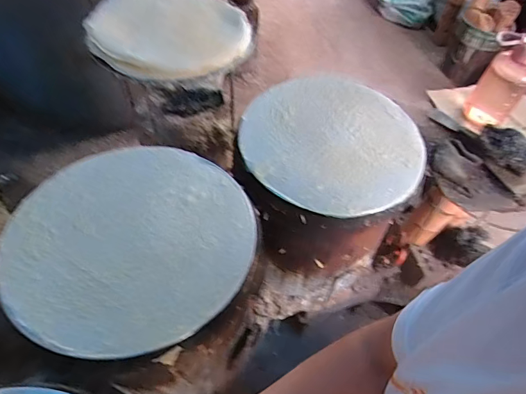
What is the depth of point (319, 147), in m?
0.778
